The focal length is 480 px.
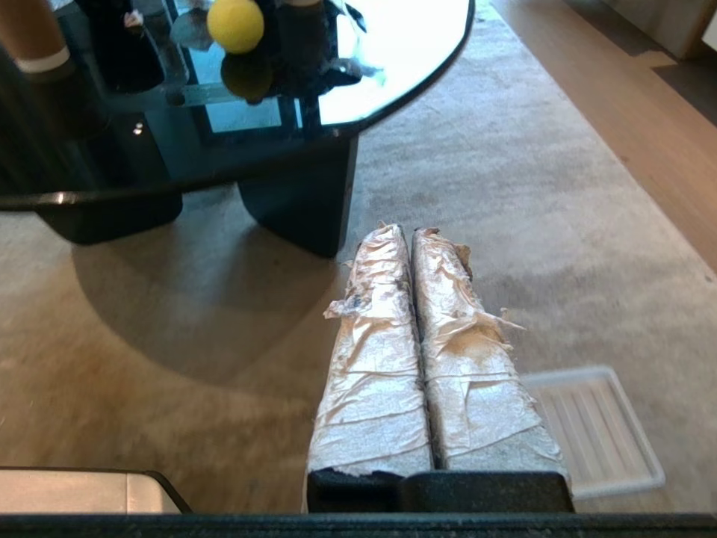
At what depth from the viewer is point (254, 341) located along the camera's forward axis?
0.837 meters

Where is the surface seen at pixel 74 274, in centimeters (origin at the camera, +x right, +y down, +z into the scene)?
(-55.8, 1.2, 94.4)

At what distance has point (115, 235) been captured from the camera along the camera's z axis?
3.261 feet

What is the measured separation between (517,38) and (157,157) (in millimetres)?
1391

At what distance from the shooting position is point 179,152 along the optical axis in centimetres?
47.8

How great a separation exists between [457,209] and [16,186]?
79.2 centimetres

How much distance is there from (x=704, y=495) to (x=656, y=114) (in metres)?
0.980

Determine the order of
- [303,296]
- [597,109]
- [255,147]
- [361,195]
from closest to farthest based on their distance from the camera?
[255,147], [303,296], [361,195], [597,109]

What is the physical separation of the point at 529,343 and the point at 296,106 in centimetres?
55.8

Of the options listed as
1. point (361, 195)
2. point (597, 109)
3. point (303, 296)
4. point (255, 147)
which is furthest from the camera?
point (597, 109)

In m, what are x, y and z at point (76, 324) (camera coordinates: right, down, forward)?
(-0.510, 0.101, 0.870)

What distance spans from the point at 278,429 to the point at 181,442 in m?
0.147

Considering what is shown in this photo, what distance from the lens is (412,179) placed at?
110.0 cm

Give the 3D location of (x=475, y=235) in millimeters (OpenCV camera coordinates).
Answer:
(241, -69, 985)

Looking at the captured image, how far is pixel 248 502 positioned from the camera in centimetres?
67.3

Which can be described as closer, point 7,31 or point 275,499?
point 7,31

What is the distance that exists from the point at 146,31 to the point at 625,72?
1.317 m

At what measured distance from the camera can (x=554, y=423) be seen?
725 mm

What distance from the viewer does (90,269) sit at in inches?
37.47

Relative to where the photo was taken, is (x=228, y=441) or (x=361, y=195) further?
(x=361, y=195)

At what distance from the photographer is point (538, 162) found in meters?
1.128

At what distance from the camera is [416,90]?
54.8cm

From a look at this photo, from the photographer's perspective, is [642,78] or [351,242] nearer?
[351,242]
